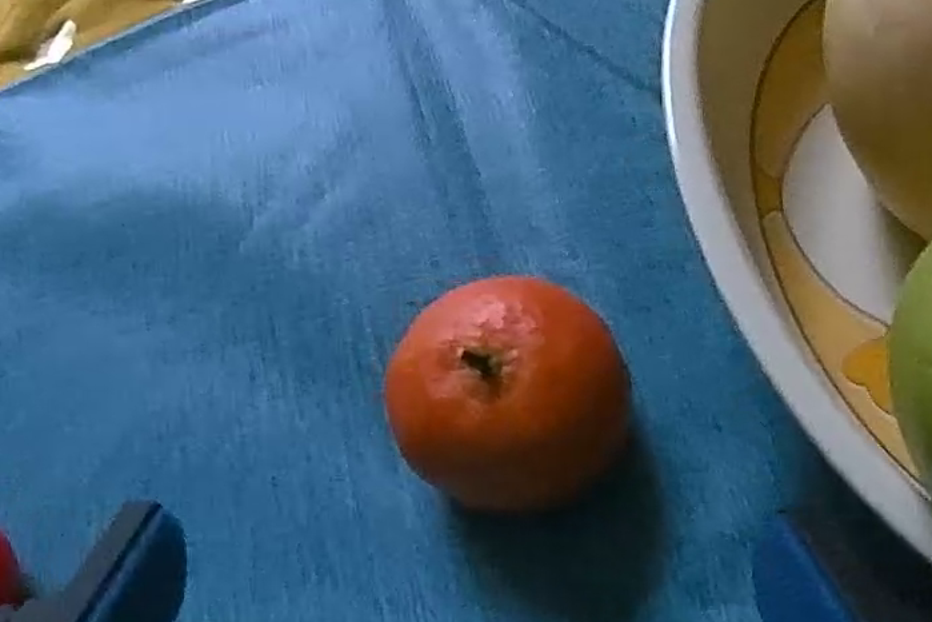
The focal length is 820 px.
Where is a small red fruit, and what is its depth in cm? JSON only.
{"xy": [510, 389], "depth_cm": 11.8}
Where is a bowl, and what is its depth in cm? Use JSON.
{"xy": [806, 256], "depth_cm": 14.5}
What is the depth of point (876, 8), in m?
0.111
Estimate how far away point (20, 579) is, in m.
0.138
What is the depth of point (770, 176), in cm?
15.1
